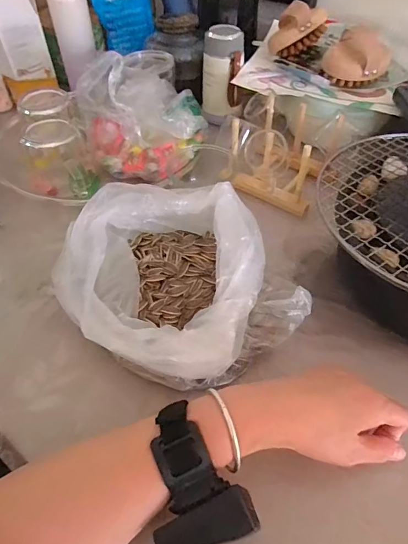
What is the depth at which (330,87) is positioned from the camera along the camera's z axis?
1.944 ft

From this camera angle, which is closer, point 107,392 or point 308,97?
point 107,392

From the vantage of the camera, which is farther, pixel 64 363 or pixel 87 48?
pixel 87 48

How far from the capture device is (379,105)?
0.558 metres

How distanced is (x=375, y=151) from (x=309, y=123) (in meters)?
0.121

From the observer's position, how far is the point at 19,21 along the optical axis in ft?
2.243

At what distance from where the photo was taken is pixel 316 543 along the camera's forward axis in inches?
11.95

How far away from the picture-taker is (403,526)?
0.306m

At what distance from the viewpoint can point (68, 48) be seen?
0.737 metres

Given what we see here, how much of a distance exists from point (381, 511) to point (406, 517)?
0.018m

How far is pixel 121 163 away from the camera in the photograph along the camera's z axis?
0.581m

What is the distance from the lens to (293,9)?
0.613 metres

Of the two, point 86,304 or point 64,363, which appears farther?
point 64,363

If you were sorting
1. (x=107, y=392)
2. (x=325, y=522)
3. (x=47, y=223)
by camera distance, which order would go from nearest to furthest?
(x=325, y=522), (x=107, y=392), (x=47, y=223)

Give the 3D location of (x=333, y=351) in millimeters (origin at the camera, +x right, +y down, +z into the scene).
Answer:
(141, 86, 418)

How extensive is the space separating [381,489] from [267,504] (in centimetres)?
9.9

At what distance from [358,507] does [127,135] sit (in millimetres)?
490

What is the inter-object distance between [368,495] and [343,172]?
0.331 metres

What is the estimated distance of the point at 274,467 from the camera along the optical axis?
33.2cm

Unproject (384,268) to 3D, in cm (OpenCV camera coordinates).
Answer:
(16.5, -0.3, 35.1)

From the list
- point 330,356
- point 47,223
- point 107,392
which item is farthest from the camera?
point 47,223

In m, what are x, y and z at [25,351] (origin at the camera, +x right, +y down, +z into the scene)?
(-0.188, 0.083, 0.404)

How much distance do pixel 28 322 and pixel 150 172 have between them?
0.935 ft
